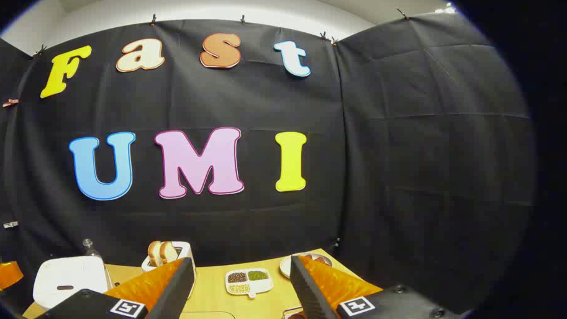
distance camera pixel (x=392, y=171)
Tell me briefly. Around 92.0 centimetres.
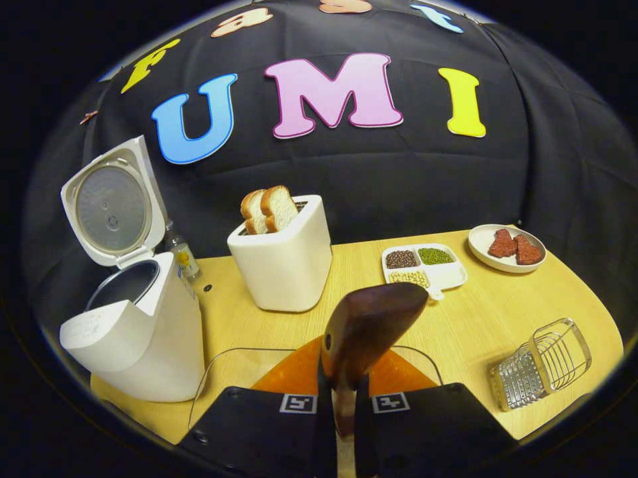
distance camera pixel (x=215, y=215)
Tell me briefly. Around 58.4 centimetres.
